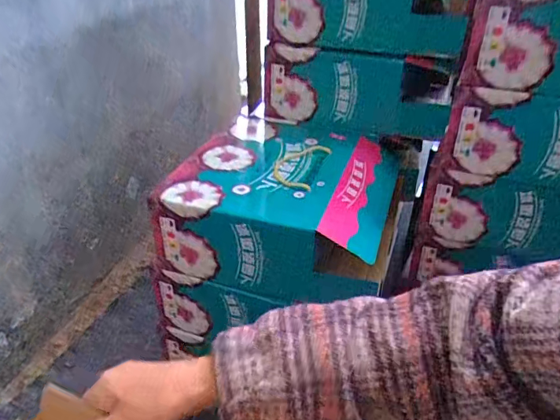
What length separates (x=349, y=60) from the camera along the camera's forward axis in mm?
854

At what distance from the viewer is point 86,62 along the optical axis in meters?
0.930

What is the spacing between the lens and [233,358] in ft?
1.137

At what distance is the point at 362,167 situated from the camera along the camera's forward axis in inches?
31.90

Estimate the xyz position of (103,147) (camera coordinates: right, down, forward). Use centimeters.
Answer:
(-40.4, -14.3, 105.1)

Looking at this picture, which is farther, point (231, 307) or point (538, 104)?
point (231, 307)

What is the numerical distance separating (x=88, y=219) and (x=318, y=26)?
0.644 meters

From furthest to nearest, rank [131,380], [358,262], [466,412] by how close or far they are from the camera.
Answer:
[358,262], [131,380], [466,412]

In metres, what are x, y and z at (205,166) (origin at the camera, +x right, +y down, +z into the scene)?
(-0.127, -0.075, 0.787)

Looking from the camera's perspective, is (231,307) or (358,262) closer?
(358,262)

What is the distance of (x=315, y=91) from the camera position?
918 mm

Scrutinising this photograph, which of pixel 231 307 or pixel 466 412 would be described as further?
pixel 231 307

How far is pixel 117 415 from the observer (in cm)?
34.8

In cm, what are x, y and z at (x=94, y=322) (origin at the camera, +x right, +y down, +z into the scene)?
(-42.4, 25.9, 105.4)

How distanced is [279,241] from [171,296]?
0.866 feet

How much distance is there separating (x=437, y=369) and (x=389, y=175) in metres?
0.591

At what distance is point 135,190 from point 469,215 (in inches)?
31.62

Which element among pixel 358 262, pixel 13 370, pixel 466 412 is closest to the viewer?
pixel 466 412

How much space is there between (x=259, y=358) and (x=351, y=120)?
68.3 centimetres

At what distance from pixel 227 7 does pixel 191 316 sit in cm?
120.1

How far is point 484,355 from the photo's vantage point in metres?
0.305

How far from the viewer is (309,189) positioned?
71.3 centimetres

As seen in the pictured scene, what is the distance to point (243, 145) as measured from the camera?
85.9 centimetres
